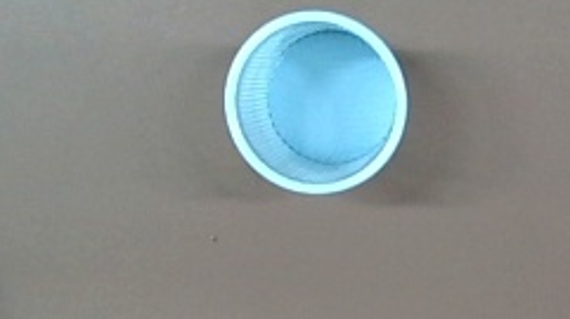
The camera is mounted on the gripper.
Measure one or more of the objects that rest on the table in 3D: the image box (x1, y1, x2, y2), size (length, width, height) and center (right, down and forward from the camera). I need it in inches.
1. light blue cup: [225, 9, 409, 194]; [3.6, 3.4, 3.1]; [0.8, -1.2, 20.3] in

